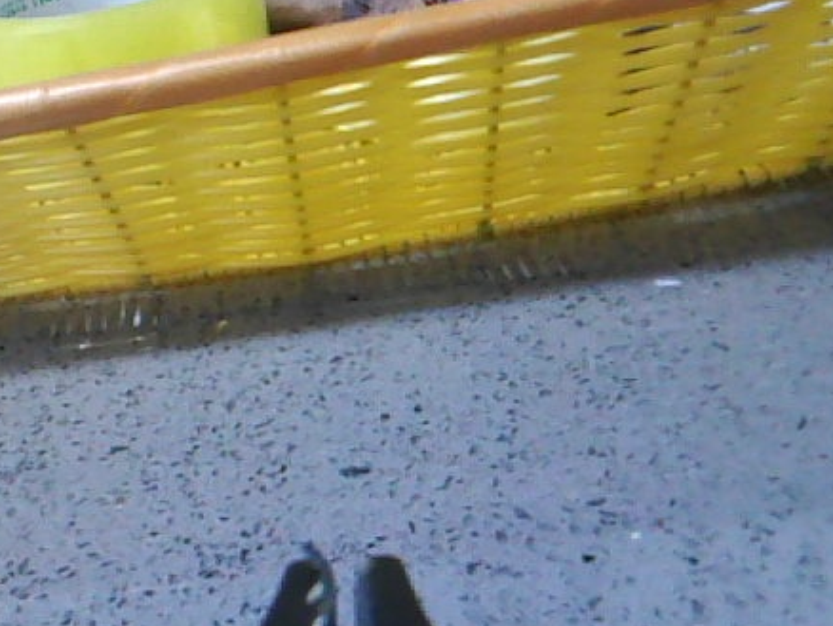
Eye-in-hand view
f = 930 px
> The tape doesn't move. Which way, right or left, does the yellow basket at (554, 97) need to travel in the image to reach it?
left
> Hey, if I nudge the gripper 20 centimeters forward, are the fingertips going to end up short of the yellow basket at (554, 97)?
no
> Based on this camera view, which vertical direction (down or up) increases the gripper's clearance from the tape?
down
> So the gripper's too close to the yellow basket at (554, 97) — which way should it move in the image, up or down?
down
